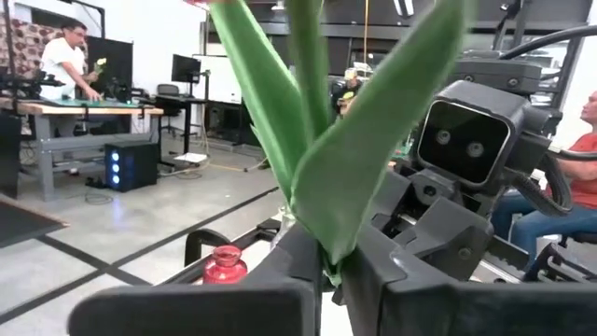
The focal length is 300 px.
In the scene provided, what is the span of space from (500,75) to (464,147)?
79 millimetres

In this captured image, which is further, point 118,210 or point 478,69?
point 118,210

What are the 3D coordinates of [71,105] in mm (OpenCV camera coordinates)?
(-2111, -604, 2737)

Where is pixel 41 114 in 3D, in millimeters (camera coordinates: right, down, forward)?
(-2258, -491, 2591)

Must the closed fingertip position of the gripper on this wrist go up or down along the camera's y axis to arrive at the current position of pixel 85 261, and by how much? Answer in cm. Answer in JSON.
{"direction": "down", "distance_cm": 56.7}

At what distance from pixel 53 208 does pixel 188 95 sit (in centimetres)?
232.2

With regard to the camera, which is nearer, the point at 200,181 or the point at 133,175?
the point at 133,175

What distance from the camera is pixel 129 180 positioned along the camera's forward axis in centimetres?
317.4

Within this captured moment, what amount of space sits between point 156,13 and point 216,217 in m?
3.743

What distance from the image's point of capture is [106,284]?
173.6 cm

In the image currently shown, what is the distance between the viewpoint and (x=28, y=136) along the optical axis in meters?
2.750

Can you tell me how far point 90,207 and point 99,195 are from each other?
0.339 metres

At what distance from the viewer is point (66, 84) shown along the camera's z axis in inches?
116.32

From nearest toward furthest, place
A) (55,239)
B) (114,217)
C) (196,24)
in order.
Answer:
(55,239) < (114,217) < (196,24)

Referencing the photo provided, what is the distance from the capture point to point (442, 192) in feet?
0.561

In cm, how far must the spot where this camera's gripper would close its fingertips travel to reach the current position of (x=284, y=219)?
40.1

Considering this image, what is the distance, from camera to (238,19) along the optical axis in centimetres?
6.8

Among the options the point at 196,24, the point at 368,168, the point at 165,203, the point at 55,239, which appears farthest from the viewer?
the point at 196,24

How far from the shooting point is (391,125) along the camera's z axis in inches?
2.27

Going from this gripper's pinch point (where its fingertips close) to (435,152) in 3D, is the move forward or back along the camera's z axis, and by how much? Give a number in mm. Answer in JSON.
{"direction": "forward", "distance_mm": 76}

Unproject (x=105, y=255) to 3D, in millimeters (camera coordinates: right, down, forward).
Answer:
(-1328, 572, 2030)

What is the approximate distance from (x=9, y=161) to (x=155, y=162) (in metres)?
1.210

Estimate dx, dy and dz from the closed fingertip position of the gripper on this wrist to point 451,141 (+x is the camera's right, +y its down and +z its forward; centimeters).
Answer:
(7.8, -3.6, 6.8)

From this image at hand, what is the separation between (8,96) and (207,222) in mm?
2179

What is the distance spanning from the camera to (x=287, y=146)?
7.5cm

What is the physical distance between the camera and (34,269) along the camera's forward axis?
5.847 feet

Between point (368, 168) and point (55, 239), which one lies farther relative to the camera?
point (55, 239)
